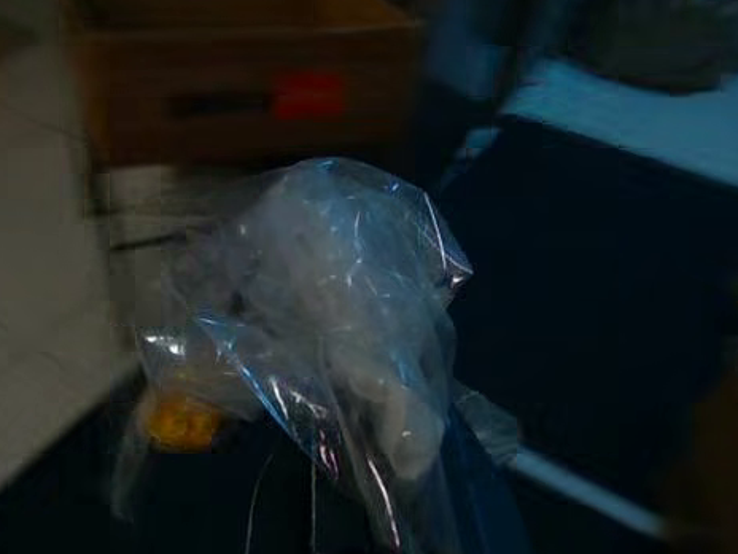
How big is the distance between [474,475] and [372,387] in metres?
0.015

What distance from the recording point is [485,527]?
0.067m

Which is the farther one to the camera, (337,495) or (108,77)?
(108,77)

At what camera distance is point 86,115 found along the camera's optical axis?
2.590 feet

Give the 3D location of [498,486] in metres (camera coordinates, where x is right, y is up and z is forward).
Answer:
(0.014, -0.023, 0.072)

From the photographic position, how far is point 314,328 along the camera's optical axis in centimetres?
8.2

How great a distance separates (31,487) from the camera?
2.831 ft

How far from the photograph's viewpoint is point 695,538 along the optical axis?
2.951 feet

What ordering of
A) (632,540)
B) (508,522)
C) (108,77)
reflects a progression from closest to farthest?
(508,522) < (108,77) < (632,540)

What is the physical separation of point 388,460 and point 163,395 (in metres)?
0.042

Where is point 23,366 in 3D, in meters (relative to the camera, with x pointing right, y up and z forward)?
(-0.575, -0.150, 1.032)

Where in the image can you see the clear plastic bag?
(328, 323)

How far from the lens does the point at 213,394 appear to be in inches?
3.41

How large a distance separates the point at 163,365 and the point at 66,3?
0.844m

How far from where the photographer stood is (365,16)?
39.36 inches

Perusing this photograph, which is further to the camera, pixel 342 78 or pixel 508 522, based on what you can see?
pixel 342 78

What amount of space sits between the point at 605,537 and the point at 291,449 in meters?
1.014

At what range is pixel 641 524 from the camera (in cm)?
98.6
